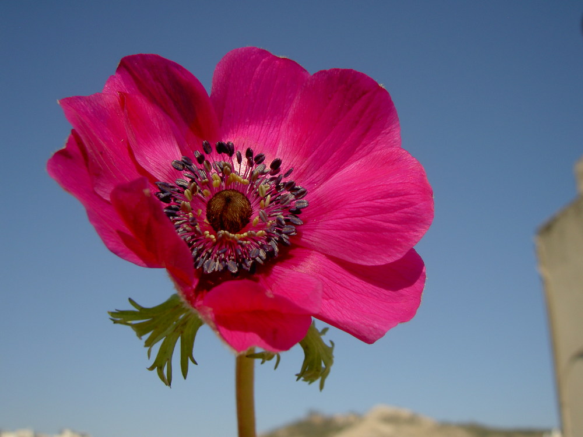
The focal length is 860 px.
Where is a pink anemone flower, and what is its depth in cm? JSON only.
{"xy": [255, 193], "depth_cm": 15.0}
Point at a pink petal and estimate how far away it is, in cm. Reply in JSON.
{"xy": [364, 292], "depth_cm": 13.6}
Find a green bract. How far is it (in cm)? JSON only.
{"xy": [188, 327], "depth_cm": 13.1}
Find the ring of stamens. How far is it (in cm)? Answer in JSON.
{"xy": [232, 207], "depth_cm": 14.3}
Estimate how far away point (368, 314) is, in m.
0.130
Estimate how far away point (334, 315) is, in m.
0.128
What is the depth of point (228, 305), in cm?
12.0
